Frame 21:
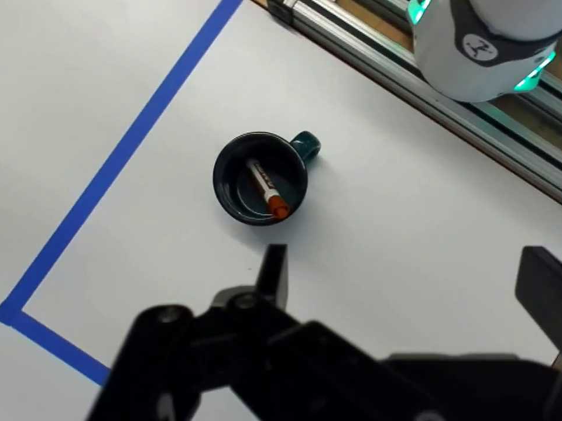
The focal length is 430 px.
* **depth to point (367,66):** 546 mm.
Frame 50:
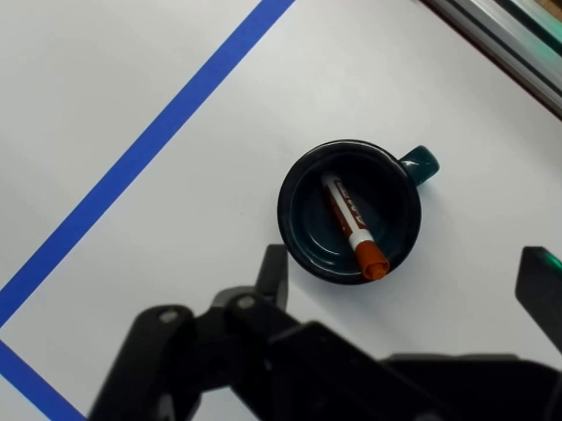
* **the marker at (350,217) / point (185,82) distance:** 209 mm.
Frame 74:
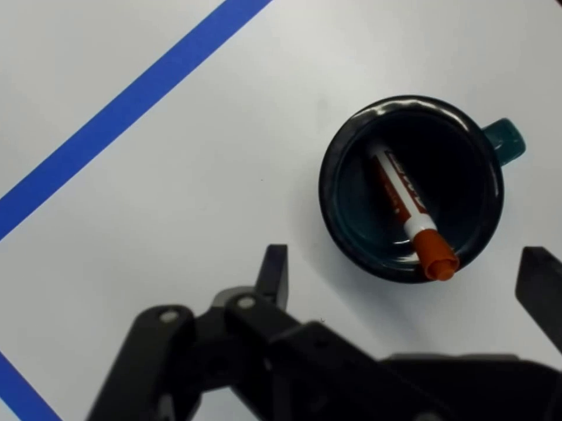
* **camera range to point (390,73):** 319 mm.
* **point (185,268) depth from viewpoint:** 335 mm.
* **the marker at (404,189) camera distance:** 253 mm.
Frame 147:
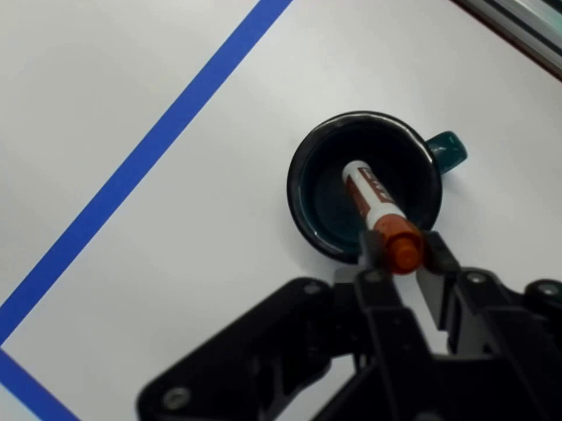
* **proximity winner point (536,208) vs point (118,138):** Point (536,208).
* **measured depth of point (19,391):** 405 mm.
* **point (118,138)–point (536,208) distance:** 370 mm.
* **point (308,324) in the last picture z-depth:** 109 mm.
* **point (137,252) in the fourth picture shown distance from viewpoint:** 395 mm.
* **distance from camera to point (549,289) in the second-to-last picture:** 130 mm.
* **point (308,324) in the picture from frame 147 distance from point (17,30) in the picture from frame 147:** 447 mm.
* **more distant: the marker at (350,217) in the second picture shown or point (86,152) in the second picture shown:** Point (86,152) in the second picture shown.
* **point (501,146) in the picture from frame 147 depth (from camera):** 351 mm.
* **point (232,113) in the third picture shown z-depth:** 331 mm.
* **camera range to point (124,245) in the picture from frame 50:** 415 mm.
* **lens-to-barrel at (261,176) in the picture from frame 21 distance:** 501 mm.
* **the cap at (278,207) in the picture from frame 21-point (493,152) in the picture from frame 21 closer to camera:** The cap at (278,207) in the picture from frame 21.
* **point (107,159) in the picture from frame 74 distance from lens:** 341 mm.
